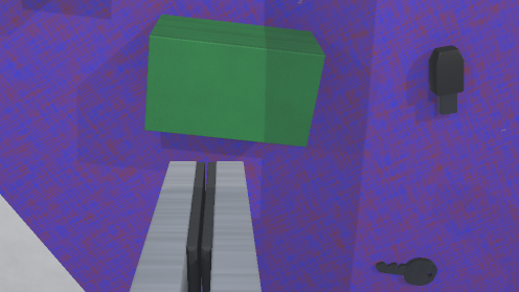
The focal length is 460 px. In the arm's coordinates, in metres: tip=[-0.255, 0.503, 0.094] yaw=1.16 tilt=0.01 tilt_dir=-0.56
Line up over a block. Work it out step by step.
Block: pixel (232, 81)
Spot straight below the gripper: (216, 72)
Offset right in the picture ≈ 0.007 m
Offset up in the picture ≈ -0.004 m
Picture right, in the arm's axes = (cos(yaw), sin(yaw)) = (cos(1.16), sin(1.16)) = (0.399, 0.917)
Picture up, in the arm's axes = (-sin(yaw), cos(yaw)) = (-0.917, 0.399)
Move = offset right · picture right + offset up · picture up = 0.007 · (0.399, 0.917) + (-0.004) · (-0.917, 0.399) = (0.006, 0.005) m
Goal = tip + move = (-0.255, 0.503) + (0.006, 0.005) = (-0.249, 0.508) m
Distance to move = √(0.006² + 0.005²) = 0.008 m
Already lined up (within 0.02 m)? 0.008 < 0.02, so yes
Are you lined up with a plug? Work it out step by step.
Plug: pixel (447, 76)
Spot straight below the gripper: (216, 72)
Offset right in the picture ≈ 0.114 m
Offset up in the picture ≈ -0.012 m
Picture right, in the arm's axes = (cos(yaw), sin(yaw)) = (cos(1.16), sin(1.16)) = (0.399, 0.917)
Picture up, in the arm's axes = (-sin(yaw), cos(yaw)) = (-0.917, 0.399)
Move = offset right · picture right + offset up · picture up = 0.114 · (0.399, 0.917) + (-0.012) · (-0.917, 0.399) = (0.056, 0.100) m
Goal = tip + move = (-0.255, 0.503) + (0.056, 0.100) = (-0.199, 0.603) m
Distance to move = √(0.056² + 0.100²) = 0.115 m
Lined up (within 0.02 m)? 0.115 ≥ 0.02, so no
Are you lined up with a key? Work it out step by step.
Key: pixel (411, 270)
Spot straight below the gripper: (216, 72)
Offset right in the picture ≈ 0.121 m
Offset up in the picture ≈ -0.145 m
Picture right, in the arm's axes = (cos(yaw), sin(yaw)) = (cos(1.16), sin(1.16)) = (0.399, 0.917)
Picture up, in the arm's axes = (-sin(yaw), cos(yaw)) = (-0.917, 0.399)
Move = offset right · picture right + offset up · picture up = 0.121 · (0.399, 0.917) + (-0.145) · (-0.917, 0.399) = (0.181, 0.053) m
Goal = tip + move = (-0.255, 0.503) + (0.181, 0.053) = (-0.074, 0.556) m
Distance to move = √(0.181² + 0.053²) = 0.189 m
Lined up (within 0.02 m)? 0.189 ≥ 0.02, so no
